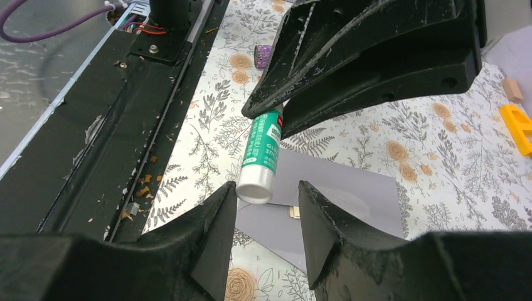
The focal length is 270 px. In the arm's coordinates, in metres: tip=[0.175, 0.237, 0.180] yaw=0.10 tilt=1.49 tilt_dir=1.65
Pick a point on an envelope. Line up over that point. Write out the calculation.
Envelope: at (342, 188)
Where the gripper would land: (267, 186)
Offset right in the image ~ 0.144 m
Offset up in the image ~ 0.104 m
Image right, in the arm's axes = (cos(yaw), sin(yaw)) = (cos(0.10), sin(0.10)) = (0.995, 0.100)
Image up, in the arm's axes = (-sin(yaw), cos(yaw)) = (-0.100, 0.995)
Move = offset right * image right + offset up * image up = 0.144 * (0.995, 0.100) + 0.104 * (-0.100, 0.995) = (0.133, 0.118) m
Target = tip + move = (0.175, 0.237) + (0.133, 0.118) = (0.308, 0.355) m
Length of the move = sqrt(0.133**2 + 0.118**2) = 0.178 m
Lined up before moving (within 0.02 m)? 0.178 >= 0.02, so no
